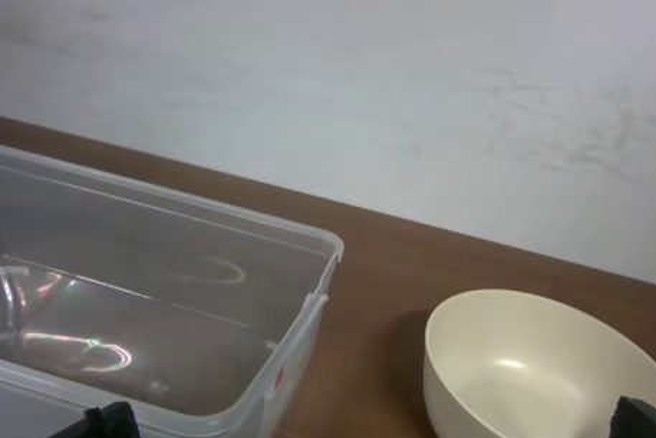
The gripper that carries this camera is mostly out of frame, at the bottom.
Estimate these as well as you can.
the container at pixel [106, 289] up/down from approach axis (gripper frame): Down 11.7 cm.
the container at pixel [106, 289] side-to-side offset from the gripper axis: Left 21.9 cm.
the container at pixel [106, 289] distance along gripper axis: 27.3 cm.
